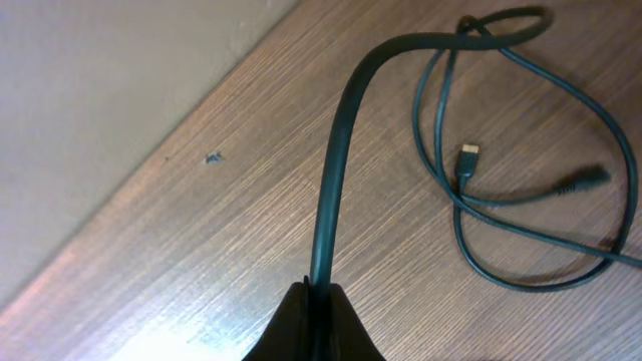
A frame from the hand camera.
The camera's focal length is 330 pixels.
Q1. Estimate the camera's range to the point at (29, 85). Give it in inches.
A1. Approximately 9.4 inches.

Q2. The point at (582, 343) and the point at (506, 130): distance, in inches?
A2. My estimate is 6.8 inches.

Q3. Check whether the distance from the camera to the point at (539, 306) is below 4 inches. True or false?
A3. False

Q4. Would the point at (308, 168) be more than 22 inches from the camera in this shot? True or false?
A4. False

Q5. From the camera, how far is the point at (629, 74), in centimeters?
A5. 26.5 centimeters from the camera.

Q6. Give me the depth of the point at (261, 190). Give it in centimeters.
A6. Around 32.6 centimeters.

